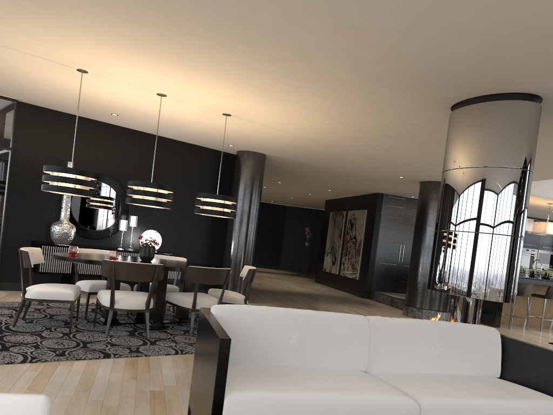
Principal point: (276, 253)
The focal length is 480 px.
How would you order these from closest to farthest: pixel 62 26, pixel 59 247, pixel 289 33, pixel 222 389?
pixel 222 389
pixel 289 33
pixel 62 26
pixel 59 247

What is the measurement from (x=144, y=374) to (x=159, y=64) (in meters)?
2.88

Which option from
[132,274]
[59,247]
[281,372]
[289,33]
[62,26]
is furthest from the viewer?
[59,247]

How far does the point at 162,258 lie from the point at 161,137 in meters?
2.61

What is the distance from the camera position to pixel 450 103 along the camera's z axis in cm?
468

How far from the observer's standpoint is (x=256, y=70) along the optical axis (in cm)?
442

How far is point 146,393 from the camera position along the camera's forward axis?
134 inches

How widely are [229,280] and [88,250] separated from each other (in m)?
3.04

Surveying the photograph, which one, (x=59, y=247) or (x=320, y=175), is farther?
(x=320, y=175)

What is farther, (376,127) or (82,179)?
(376,127)

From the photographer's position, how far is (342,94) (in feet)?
15.8

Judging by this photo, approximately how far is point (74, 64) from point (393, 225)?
9096 mm

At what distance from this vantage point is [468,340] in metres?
3.06

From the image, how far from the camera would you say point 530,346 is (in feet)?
9.61

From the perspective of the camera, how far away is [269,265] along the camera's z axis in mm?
20022

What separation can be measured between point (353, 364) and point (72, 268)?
534cm

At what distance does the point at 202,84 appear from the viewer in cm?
502

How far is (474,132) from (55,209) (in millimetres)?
5947

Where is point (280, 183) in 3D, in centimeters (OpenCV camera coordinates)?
(9, -187, 1290)

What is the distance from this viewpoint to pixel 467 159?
442cm

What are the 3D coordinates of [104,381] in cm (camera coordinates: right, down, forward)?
(-128, 95, 355)

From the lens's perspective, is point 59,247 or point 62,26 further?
point 59,247

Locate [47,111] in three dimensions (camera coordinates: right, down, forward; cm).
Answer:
(-339, -210, 706)
